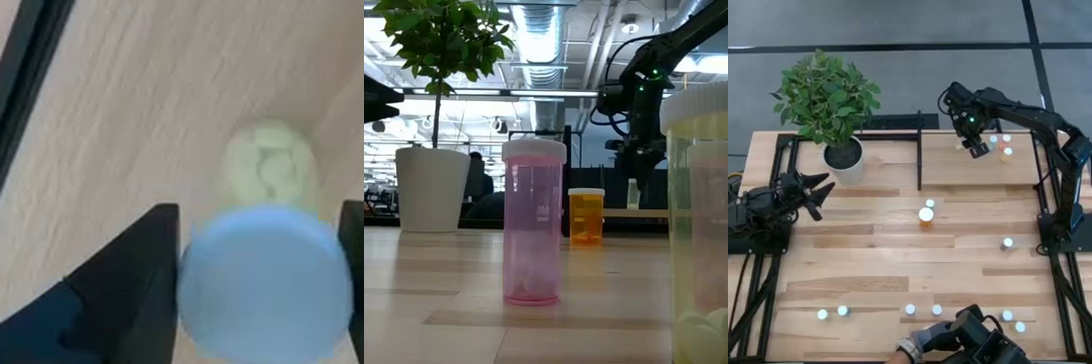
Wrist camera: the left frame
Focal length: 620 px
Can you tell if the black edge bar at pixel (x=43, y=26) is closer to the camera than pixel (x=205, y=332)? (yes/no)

No

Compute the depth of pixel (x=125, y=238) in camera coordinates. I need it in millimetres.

91 mm

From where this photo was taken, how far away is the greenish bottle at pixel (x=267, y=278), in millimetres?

93 mm

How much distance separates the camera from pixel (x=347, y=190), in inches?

5.6 in

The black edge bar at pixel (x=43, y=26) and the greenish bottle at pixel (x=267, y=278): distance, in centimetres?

8.6 cm

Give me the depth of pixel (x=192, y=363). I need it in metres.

0.173 m

